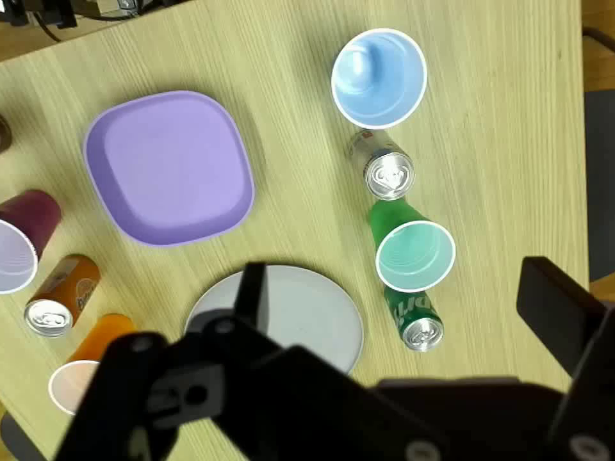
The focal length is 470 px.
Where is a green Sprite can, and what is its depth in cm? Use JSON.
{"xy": [417, 320], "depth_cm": 58.5}
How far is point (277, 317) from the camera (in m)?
0.688
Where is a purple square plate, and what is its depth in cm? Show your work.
Location: (171, 166)
Edge pixels: (95, 191), (244, 147)
Size in pixels = √((244 - 95)² + (191 - 147)²) = 155 px
Actual size ≈ 18.5 cm
Distance from the camera = focal length · actual size / size in pixels = 470 · 18.5 / 155 = 56.1 cm
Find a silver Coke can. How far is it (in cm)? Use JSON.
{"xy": [385, 168], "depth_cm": 49.8}
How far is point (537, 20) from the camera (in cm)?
54.8
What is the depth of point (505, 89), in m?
0.580
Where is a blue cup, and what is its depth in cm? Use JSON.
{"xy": [378, 77], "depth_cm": 55.7}
